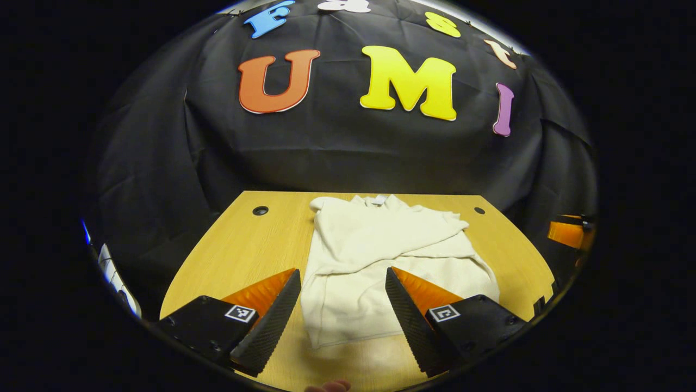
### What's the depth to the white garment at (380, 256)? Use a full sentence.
The estimated depth of the white garment at (380, 256) from the camera is 0.325 m.

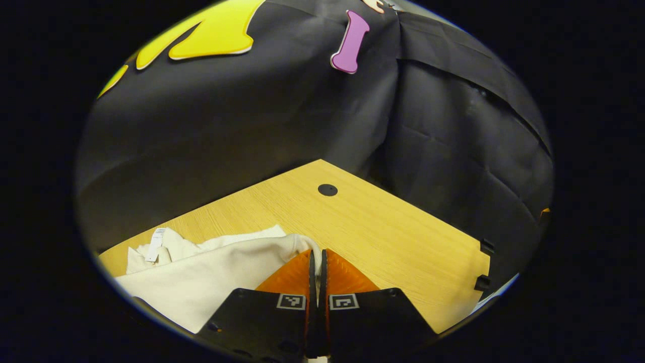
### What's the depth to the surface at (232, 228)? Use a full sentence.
The estimated depth of the surface at (232, 228) from the camera is 0.240 m.

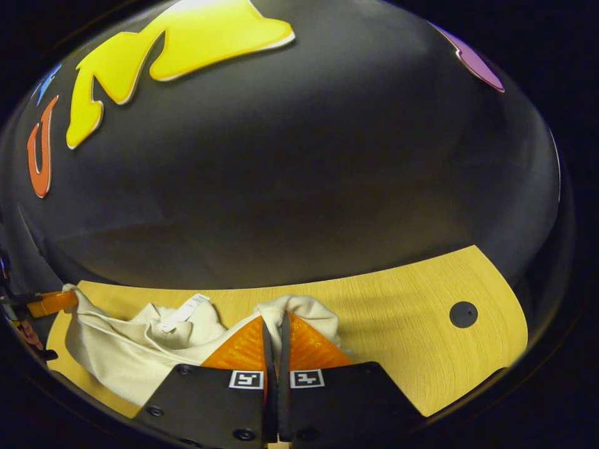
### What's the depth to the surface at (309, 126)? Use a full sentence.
The estimated depth of the surface at (309, 126) from the camera is 0.167 m.

